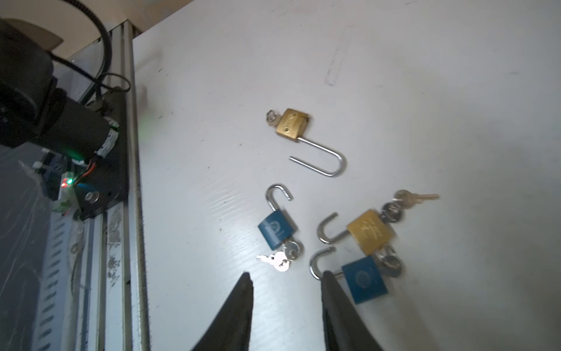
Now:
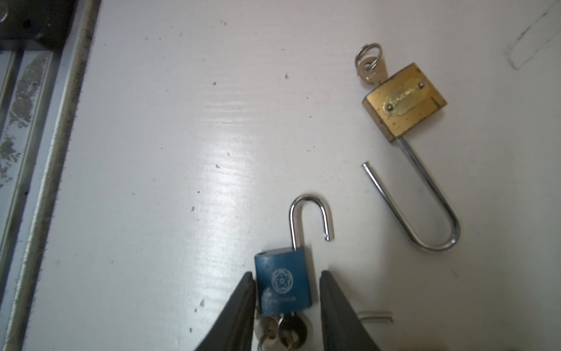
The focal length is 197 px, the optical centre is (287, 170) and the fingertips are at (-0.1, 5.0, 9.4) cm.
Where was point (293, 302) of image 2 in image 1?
[283, 233]
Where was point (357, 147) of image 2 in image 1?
[284, 153]
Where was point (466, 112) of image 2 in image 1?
[322, 112]
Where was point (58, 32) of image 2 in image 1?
[124, 189]
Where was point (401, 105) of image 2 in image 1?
[289, 125]
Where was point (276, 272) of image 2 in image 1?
[269, 225]
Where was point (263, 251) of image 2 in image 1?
[261, 222]
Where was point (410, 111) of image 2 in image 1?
[294, 125]
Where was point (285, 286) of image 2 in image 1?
[276, 228]
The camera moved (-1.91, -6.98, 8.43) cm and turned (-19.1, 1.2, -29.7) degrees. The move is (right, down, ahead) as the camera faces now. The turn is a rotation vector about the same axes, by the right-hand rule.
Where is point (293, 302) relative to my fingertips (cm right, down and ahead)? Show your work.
In image 1: (283, 233)
Lens distortion: small
With the camera's turn undone = (283, 233) rotated by (19.1, -1.2, 29.7) degrees = (266, 157)
Disparity in y = 157 - 302 = -145 px
Pixels from centre = 157 - 170 = -13 px
Depth = (focal length * move down - pixels from centre * move ahead) / disparity = (197 * (-6.98) - (-13) * 8.43) / (-145) = (-1375.06 - (-109.59)) / (-145) = -1265.47 / (-145) = 8.7 cm
Right of the camera: about 0.3 cm
Down from the camera: about 5.5 cm
Offset = (right, down, depth) - fingertips = (0.3, 5.5, 8.7) - (-0.1, 5.0, 9.4) = (0.4, 0.5, -0.7) cm
Would closing now pinch that exact spot? yes
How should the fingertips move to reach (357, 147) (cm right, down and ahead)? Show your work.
In image 1: (284, 153)
Lens distortion: small
With the camera's turn undone = (284, 153) rotated by (19.1, -1.2, 29.7) degrees = (307, 85)
Disparity in y = 85 - 147 = -62 px
Pixels from centre = 85 - 170 = -85 px
Depth = (focal length * move down - pixels from centre * move ahead) / disparity = (197 * (-6.98) - (-85) * 8.43) / (-62) = (-1375.06 - (-716.55)) / (-62) = -658.51 / (-62) = 10.6 cm
Right of the camera = (x - centre x) * depth / focal length = (357 - 287) * 10.6 / 197 = 3.8 cm
Down from the camera = (y - centre y) * depth / focal length = (147 - 170) * 10.6 / 197 = -1.2 cm
Offset = (right, down, depth) - fingertips = (3.8, -1.2, 10.6) - (-0.1, 5.0, 9.4) = (3.9, -6.2, 1.2) cm
Would closing now pinch that exact spot? no
